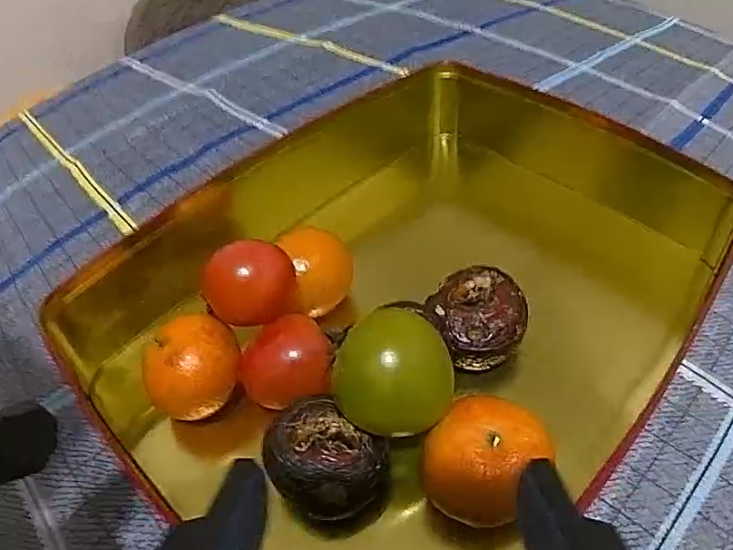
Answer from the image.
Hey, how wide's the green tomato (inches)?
1.4
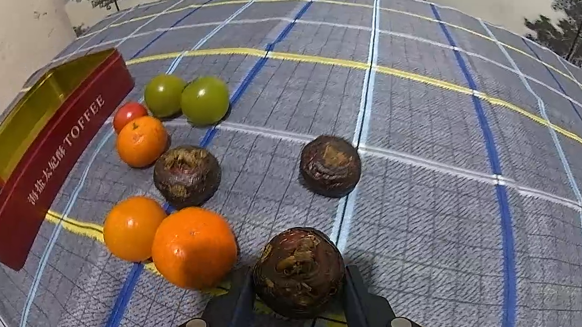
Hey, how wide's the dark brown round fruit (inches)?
1.5
